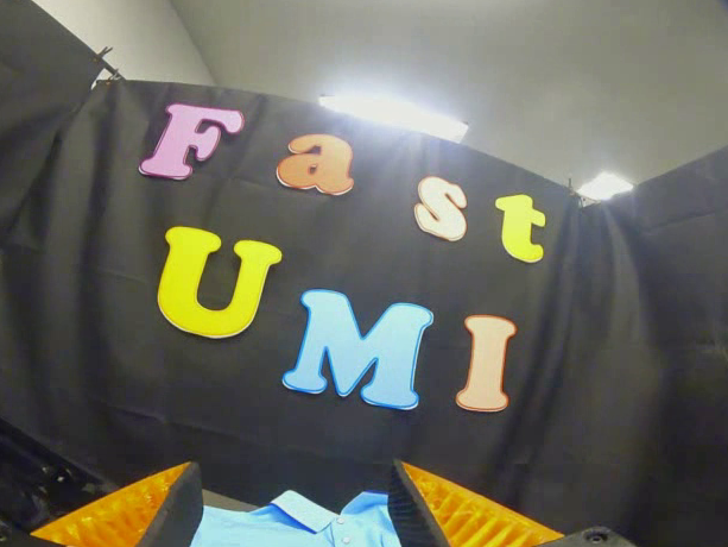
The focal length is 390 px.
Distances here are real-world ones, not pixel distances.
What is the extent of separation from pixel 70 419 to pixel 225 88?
1.246 meters

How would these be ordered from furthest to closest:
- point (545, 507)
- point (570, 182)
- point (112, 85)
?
point (570, 182) → point (112, 85) → point (545, 507)

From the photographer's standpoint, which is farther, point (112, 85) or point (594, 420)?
point (112, 85)

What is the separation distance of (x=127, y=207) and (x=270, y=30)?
1600 millimetres

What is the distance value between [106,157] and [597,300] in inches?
59.20

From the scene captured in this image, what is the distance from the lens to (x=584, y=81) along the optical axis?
1613mm

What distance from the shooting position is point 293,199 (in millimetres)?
1067

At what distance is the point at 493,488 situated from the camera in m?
0.870

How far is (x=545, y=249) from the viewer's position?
46.26 inches

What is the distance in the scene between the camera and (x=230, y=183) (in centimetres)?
104.5

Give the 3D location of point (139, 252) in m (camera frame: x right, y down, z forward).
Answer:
(-0.596, -0.080, 0.922)

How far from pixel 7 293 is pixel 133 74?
1166 millimetres

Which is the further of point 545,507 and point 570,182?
point 570,182

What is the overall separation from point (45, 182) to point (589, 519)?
5.791 feet

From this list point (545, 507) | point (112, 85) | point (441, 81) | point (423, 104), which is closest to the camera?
point (545, 507)

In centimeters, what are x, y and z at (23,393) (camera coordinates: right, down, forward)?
(-88.2, 33.2, 67.8)

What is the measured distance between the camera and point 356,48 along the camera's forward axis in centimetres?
183.7

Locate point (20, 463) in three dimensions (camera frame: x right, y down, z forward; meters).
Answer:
(-0.445, 0.274, 0.298)

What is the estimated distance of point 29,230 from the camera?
0.768 metres

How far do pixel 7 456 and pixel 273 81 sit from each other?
2560mm

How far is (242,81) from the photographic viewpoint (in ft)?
7.247

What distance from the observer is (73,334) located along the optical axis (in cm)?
79.4

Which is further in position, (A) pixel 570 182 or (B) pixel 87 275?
(A) pixel 570 182
